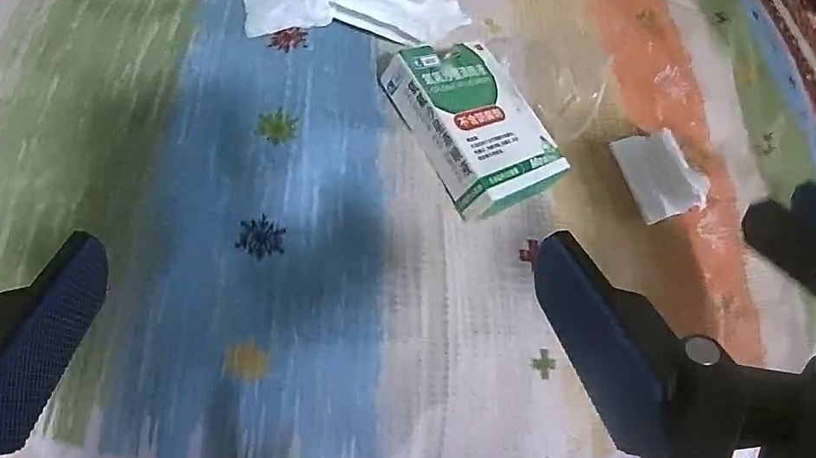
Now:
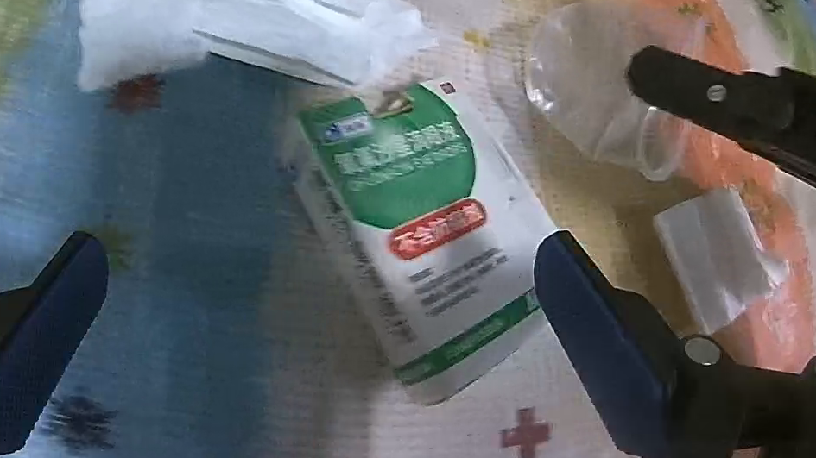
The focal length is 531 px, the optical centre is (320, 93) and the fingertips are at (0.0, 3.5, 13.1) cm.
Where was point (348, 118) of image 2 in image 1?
[426, 56]
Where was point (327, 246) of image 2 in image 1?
[415, 127]
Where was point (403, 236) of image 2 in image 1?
[461, 118]
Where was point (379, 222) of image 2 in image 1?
[448, 109]
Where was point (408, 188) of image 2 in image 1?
[461, 95]
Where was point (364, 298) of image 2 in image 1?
[438, 155]
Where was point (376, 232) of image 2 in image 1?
[447, 114]
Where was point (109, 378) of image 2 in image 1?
[282, 206]
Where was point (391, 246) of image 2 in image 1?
[456, 122]
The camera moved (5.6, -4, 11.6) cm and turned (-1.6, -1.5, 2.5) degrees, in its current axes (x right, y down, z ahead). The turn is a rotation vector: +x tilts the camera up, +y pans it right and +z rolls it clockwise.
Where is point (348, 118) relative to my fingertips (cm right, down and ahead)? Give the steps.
In image 1: (426, 56)
Lens distortion: small
With the camera's turn undone = (426, 56) rotated by (1.6, 1.5, -2.5) degrees = (439, 36)
Shift in x = 439 - 348 = 91 px
Pixels from centre = 439 - 320 = 119 px
Depth = (focal length * move right - pixels from centre * move ahead) / shift = (531 * 5.6 - 119 * 11.6) / 91 = (2973.6 - 1380.4) / 91 = 1593.2 / 91 = 17.5 cm
Right of the camera = (x - centre x) * depth / focal length = (348 - 320) * 17.5 / 531 = 0.9 cm
Down from the camera = (y - centre y) * depth / focal length = (118 - 93) * 17.5 / 531 = 0.8 cm
Offset = (right, down, depth) - fingertips = (0.9, 0.8, 17.5) - (0.0, 3.5, 13.1) = (0.9, -2.7, 4.4) cm
Between the fingers? no
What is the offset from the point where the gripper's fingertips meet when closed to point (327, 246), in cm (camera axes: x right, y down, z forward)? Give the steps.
In image 1: (415, 127)
Lens distortion: small
With the camera's turn undone = (415, 127) rotated by (1.6, 1.5, -2.5) degrees = (430, 108)
Shift in y = 108 - 246 = -138 px
Pixels from centre = 108 - 93 = 15 px
Depth = (focal length * move down - pixels from centre * move ahead) / shift = (531 * (-4) - 15 * 11.6) / (-138) = (-2124 - 174) / (-138) = -2298 / (-138) = 16.7 cm
Right of the camera = (x - centre x) * depth / focal length = (327 - 320) * 16.7 / 531 = 0.2 cm
Down from the camera = (y - centre y) * depth / focal length = (246 - 93) * 16.7 / 531 = 4.8 cm
Offset = (right, down, depth) - fingertips = (0.2, 4.8, 16.7) - (0.0, 3.5, 13.1) = (0.2, 1.3, 3.6) cm
Between the fingers? no
